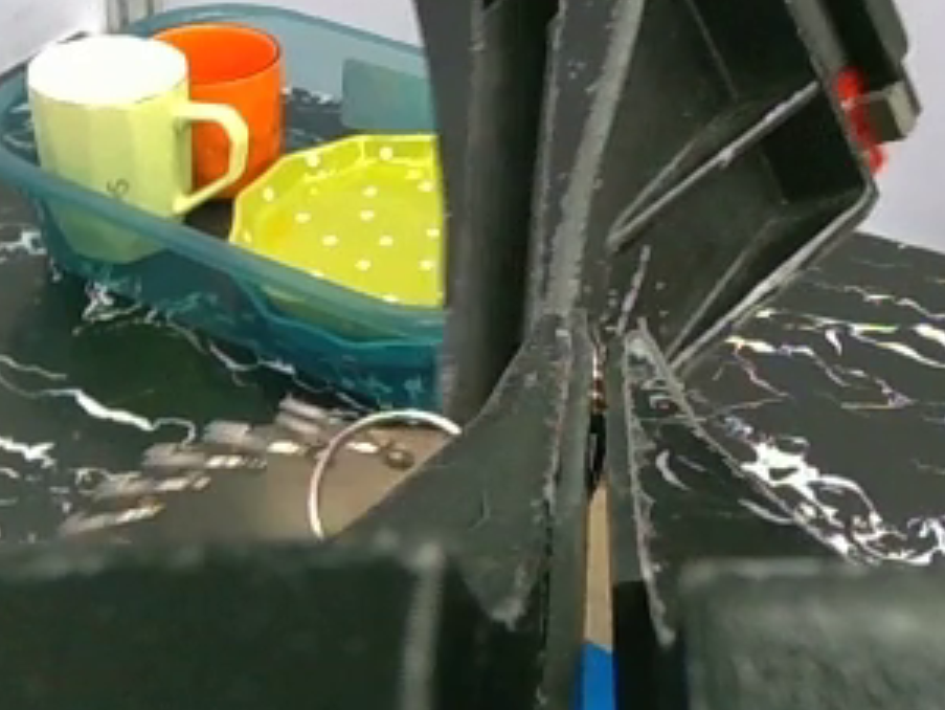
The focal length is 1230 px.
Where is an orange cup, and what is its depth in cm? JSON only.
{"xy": [230, 58], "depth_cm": 76.5}
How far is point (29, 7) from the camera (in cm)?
90.0
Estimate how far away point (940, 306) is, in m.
0.769
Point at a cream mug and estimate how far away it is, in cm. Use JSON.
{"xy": [111, 111], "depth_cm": 64.0}
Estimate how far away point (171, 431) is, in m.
0.600
